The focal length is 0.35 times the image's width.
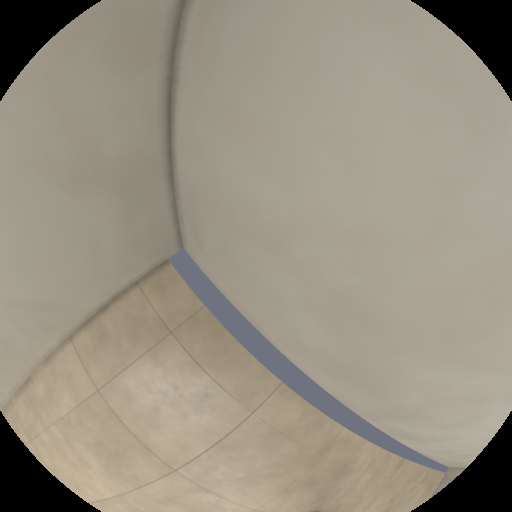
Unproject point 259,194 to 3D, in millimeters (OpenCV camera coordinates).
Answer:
(6, -106, 297)

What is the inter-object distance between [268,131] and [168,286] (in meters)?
0.764

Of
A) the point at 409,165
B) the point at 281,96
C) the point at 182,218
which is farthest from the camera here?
the point at 182,218

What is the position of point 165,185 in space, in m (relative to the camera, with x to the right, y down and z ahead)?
(-0.295, -0.230, 0.505)

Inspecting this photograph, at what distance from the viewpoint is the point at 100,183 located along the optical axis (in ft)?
1.020

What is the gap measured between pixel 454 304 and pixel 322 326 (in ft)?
0.975

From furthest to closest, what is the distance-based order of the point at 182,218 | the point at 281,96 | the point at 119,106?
1. the point at 182,218
2. the point at 119,106
3. the point at 281,96

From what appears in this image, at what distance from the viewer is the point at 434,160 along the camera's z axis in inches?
3.64

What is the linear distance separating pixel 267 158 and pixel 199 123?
18.7 cm

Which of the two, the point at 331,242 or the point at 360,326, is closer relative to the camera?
the point at 331,242

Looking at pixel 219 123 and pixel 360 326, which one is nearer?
pixel 219 123

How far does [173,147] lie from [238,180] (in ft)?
0.895

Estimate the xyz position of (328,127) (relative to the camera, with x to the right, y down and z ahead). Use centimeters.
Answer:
(8.1, -14.4, 15.5)

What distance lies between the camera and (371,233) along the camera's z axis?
193mm

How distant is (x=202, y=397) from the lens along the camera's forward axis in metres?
0.557

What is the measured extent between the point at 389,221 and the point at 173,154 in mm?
534

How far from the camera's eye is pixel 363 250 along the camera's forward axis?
21.5 cm

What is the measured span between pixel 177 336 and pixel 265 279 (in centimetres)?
50.5

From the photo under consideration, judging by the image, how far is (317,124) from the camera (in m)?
0.161

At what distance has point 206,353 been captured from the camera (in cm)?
66.0

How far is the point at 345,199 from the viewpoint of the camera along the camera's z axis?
0.642ft

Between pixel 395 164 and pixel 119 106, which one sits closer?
pixel 395 164

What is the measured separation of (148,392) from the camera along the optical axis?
0.501 meters
